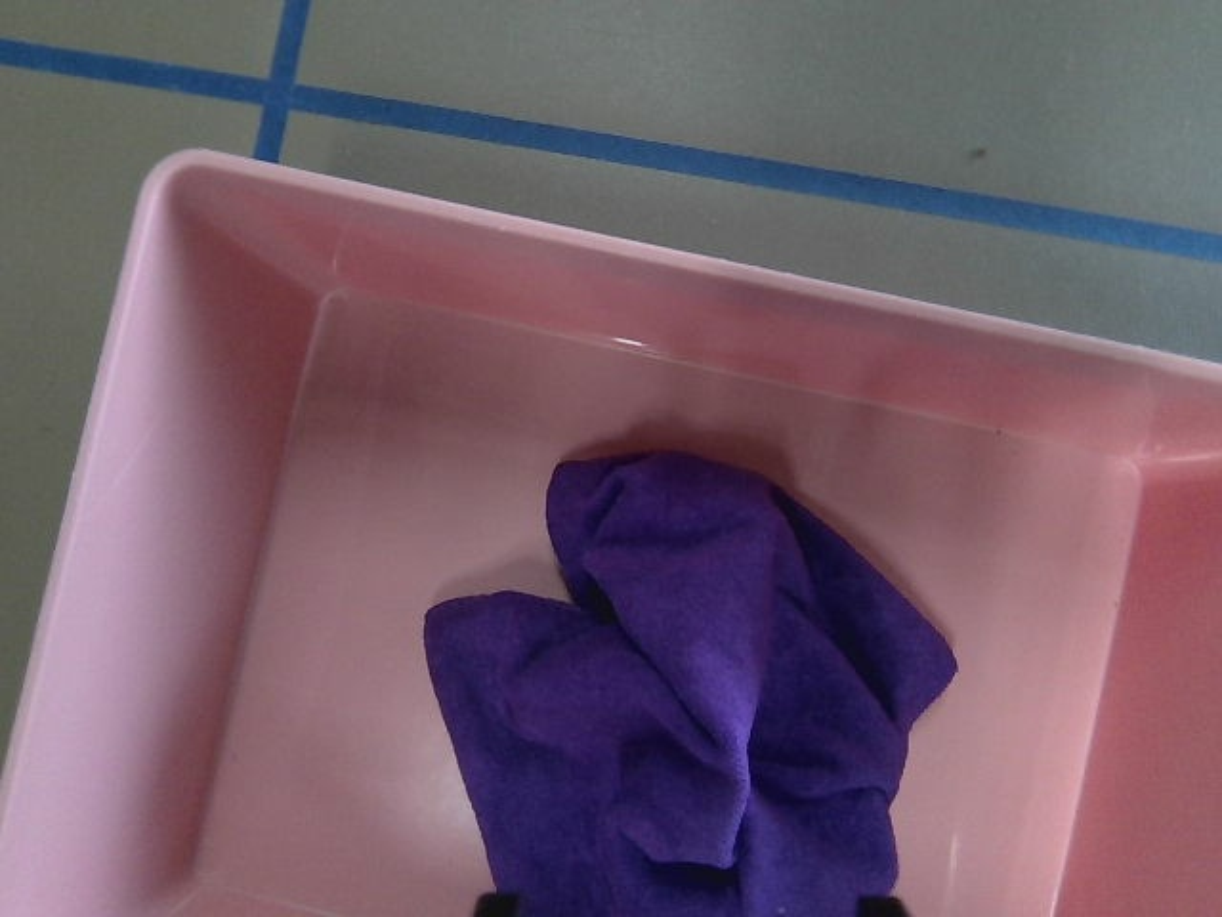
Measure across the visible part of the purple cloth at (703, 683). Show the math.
Real size: about 17.5 cm
Opposite edges: (432, 683), (948, 683)
Apparent size = 948 - 432 = 516 px
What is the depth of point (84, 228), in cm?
33.8
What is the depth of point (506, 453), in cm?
32.3
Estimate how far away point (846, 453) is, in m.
0.319
